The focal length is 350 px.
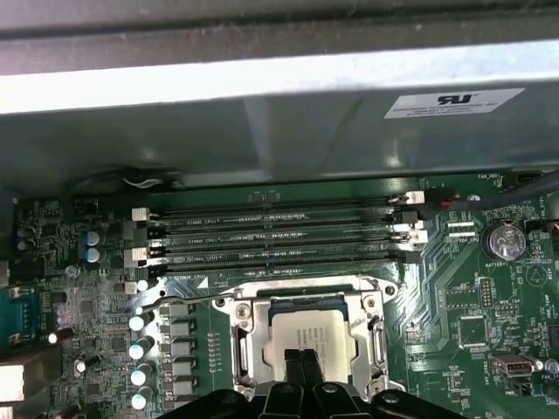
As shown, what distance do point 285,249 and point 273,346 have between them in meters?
0.052

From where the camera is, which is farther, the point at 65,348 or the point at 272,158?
the point at 65,348

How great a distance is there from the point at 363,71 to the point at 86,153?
11.3 centimetres

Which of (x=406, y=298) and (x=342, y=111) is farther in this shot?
(x=406, y=298)

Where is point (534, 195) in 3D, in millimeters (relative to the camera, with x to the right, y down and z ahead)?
(97, -7, 129)

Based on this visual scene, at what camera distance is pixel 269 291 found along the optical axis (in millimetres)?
190

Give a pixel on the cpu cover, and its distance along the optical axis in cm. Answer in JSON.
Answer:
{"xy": [375, 335], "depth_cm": 18.4}

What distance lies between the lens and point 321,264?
0.627ft

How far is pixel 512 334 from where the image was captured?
19.1 centimetres

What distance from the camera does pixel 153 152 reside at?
0.132m

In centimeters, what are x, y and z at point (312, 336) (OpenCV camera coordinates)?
(1.7, 6.5, 18.2)

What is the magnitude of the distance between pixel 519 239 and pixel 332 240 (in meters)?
0.103

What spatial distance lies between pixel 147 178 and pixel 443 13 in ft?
0.496

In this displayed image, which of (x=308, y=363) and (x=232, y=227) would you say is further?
(x=232, y=227)

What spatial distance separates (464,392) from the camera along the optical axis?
189 millimetres

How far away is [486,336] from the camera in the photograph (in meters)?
0.191

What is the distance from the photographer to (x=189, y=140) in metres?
0.116

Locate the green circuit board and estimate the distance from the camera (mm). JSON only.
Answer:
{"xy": [454, 289], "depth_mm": 192}

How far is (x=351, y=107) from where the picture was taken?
8.8 cm
